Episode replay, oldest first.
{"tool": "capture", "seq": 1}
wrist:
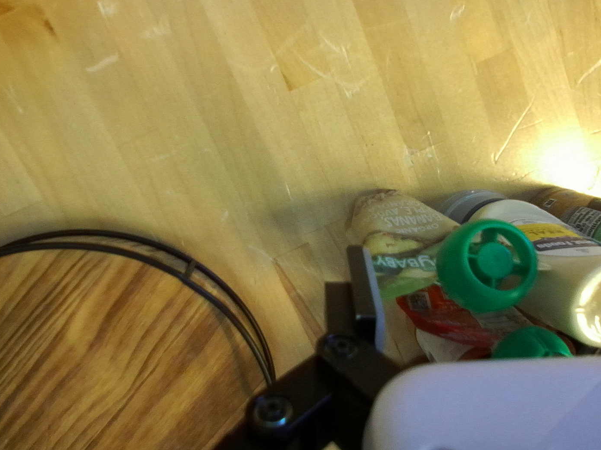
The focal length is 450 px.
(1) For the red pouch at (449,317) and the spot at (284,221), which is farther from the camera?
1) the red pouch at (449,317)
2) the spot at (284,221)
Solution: 2
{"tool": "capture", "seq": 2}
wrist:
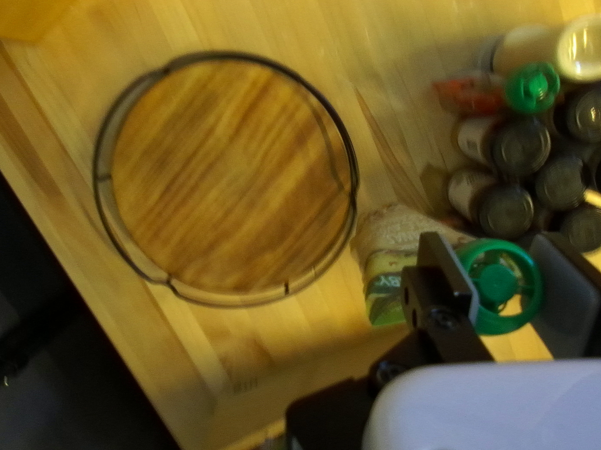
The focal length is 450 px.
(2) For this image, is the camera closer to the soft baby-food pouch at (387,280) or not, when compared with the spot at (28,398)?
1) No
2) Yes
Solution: 2
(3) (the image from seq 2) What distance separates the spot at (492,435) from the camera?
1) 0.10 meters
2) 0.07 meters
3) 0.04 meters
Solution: 2
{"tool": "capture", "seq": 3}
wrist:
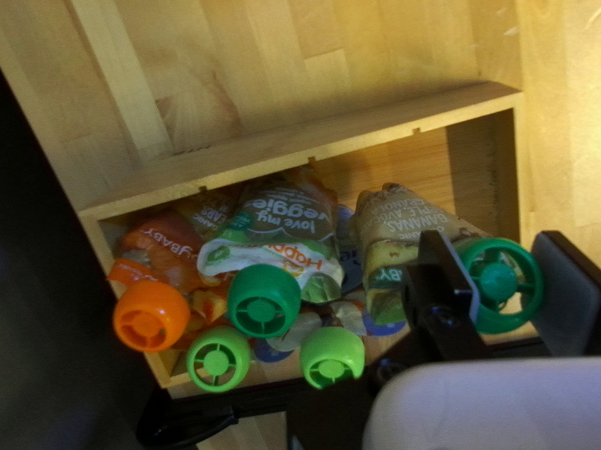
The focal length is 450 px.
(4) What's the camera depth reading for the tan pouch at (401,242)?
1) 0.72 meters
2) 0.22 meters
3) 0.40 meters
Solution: 2
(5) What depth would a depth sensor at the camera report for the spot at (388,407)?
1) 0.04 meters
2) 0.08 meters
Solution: 2
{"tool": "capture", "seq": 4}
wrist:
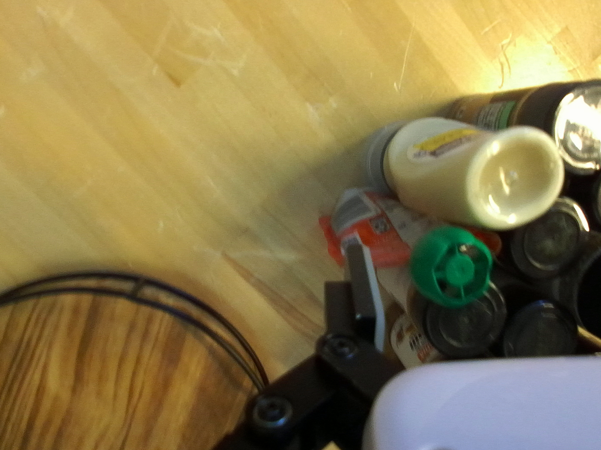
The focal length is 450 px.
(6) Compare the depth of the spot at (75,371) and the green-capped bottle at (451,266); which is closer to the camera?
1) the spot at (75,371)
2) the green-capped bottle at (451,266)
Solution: 2
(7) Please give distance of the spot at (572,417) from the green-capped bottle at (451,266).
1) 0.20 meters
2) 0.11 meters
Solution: 2
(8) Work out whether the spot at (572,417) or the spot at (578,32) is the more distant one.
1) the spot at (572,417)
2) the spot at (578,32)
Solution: 2
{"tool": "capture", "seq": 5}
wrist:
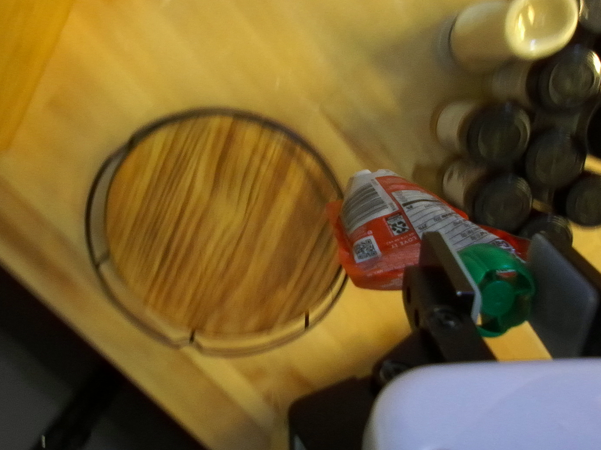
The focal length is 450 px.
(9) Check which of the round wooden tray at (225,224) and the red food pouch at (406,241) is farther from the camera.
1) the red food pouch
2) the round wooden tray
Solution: 2
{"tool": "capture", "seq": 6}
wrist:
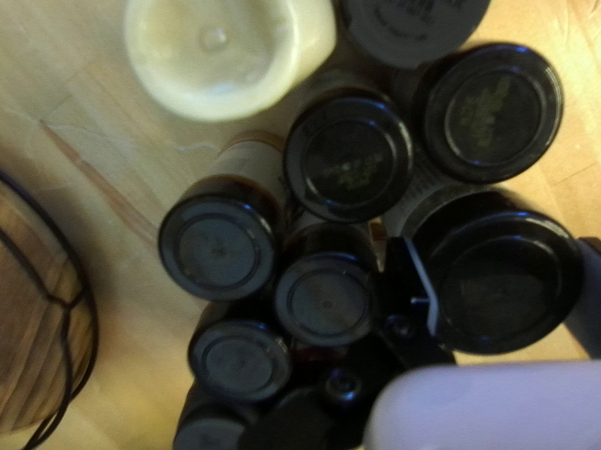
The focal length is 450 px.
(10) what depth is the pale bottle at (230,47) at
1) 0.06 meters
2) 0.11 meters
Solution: 2
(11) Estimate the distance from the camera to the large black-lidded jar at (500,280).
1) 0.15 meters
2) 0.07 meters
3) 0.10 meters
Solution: 1
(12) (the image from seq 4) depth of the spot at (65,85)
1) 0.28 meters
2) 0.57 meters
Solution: 1
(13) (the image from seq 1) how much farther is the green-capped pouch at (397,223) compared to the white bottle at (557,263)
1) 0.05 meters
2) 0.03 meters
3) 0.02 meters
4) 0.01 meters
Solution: 1
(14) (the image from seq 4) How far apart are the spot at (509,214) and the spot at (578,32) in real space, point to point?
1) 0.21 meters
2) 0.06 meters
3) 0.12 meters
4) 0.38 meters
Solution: 1
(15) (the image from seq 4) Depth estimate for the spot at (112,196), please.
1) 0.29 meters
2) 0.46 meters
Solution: 1
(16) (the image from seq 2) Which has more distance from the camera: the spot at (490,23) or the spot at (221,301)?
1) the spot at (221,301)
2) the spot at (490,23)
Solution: 1
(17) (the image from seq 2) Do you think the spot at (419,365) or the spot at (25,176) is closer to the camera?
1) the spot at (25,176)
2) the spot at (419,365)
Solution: 2
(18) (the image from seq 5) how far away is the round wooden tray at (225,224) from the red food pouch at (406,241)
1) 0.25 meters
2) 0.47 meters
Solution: 1
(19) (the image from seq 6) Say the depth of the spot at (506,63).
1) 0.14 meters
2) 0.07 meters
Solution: 1
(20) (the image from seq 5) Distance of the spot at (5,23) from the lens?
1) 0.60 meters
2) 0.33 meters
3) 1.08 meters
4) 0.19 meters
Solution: 2
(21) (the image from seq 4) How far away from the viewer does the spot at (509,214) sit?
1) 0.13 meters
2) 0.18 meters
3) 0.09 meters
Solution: 2
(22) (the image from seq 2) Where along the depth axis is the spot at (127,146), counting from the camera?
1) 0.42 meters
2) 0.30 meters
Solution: 1
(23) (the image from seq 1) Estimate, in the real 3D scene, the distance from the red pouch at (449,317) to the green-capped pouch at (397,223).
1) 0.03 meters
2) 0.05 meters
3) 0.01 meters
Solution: 2
